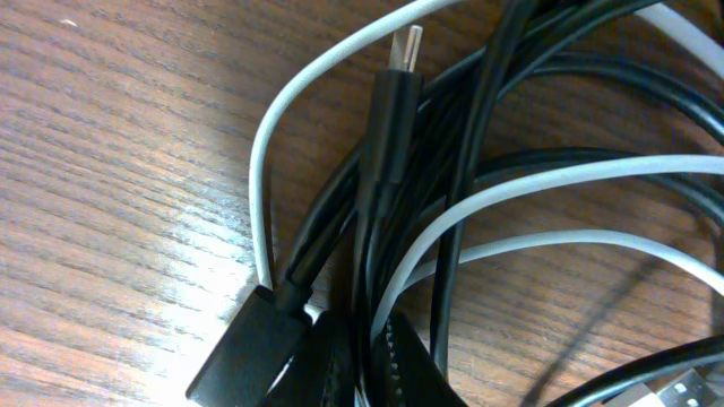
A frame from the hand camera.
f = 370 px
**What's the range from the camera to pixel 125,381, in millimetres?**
103mm.

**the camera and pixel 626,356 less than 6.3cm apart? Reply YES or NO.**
NO.

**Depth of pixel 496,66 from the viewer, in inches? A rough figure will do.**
3in.

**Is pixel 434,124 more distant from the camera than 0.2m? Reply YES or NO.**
NO.

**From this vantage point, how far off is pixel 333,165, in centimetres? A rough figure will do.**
9cm.

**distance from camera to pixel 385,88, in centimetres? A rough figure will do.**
7cm.

